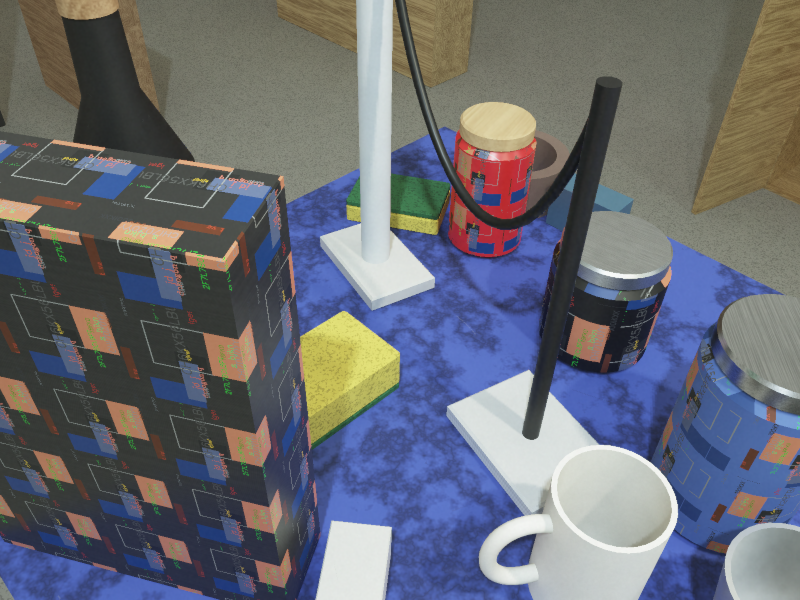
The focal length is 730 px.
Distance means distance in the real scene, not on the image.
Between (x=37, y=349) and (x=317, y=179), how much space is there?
65.26 inches

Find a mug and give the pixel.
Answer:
(605, 512)

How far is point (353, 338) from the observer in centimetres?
54.8

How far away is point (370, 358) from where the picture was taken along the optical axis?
53.3cm

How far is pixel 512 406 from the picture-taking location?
533 millimetres

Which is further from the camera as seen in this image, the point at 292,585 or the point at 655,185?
the point at 655,185

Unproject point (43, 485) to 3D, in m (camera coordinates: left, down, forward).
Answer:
(0.193, 0.101, 0.394)

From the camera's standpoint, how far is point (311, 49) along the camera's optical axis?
254.6cm

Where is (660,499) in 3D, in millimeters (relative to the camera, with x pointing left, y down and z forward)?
(-143, 109, 398)

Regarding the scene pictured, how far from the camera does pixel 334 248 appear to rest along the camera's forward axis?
66.8cm

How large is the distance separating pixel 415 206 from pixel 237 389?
437mm

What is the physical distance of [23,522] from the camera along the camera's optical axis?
434 millimetres

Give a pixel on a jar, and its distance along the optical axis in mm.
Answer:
[613,292], 522 mm

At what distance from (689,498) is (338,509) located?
0.731 feet

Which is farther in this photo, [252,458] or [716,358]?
[716,358]

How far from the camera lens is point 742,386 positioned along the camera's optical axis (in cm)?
38.5

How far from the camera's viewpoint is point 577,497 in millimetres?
439

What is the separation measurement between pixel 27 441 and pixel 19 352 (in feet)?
0.243

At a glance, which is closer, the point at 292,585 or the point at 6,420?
the point at 6,420
